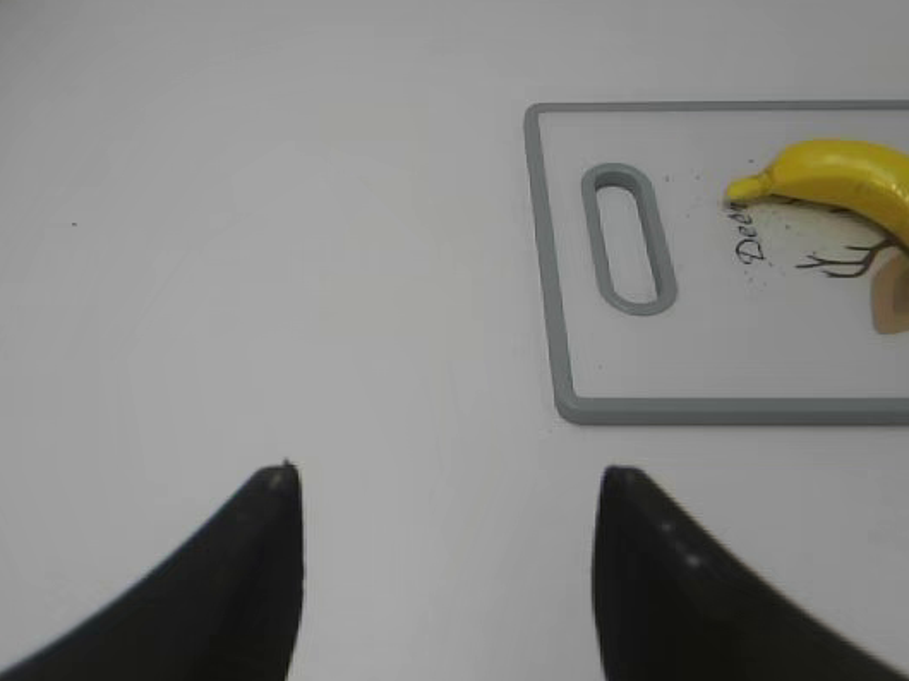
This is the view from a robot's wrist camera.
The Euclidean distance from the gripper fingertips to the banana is 0.405 metres.
